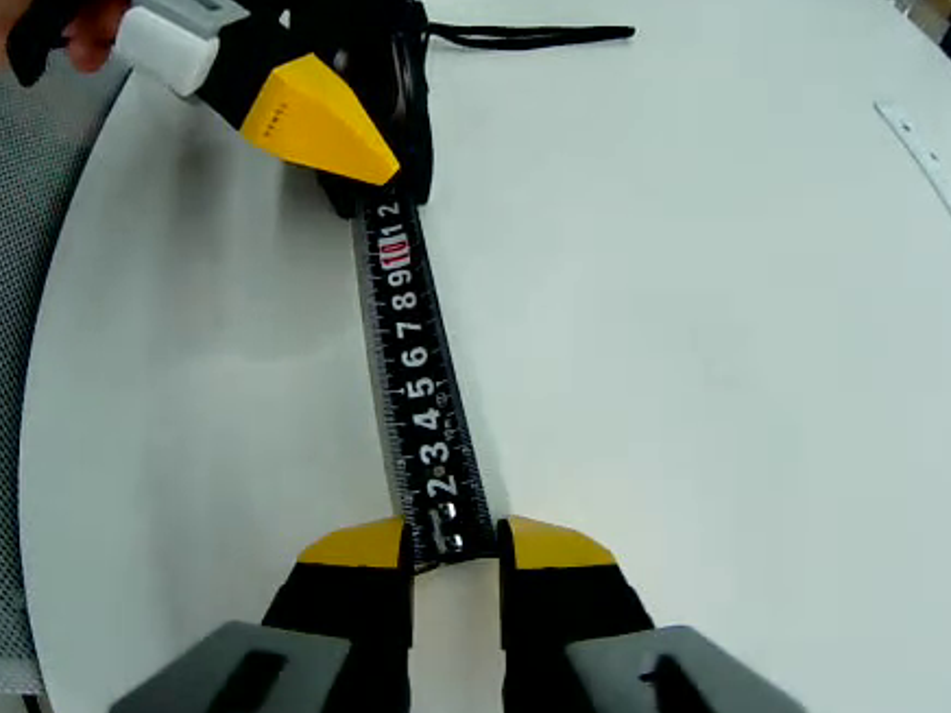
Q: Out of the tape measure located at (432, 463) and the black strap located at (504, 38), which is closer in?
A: The tape measure
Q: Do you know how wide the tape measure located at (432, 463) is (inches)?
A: Roughly 0.9 inches
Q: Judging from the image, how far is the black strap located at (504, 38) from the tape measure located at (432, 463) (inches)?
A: Roughly 9.0 inches
